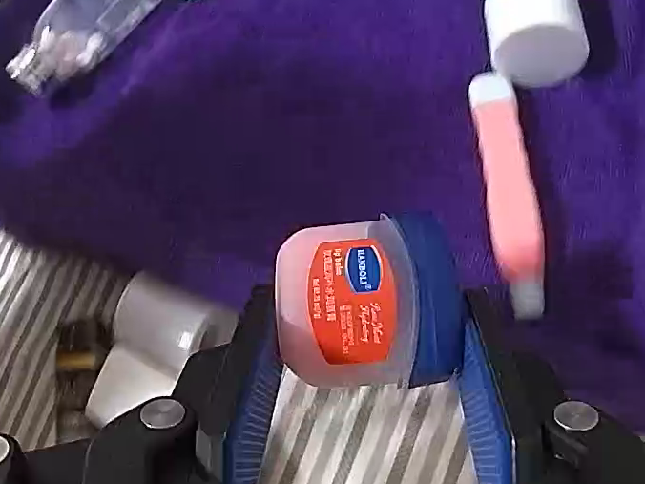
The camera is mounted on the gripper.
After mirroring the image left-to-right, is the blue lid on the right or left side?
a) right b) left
b
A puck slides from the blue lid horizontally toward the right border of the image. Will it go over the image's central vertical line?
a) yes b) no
b
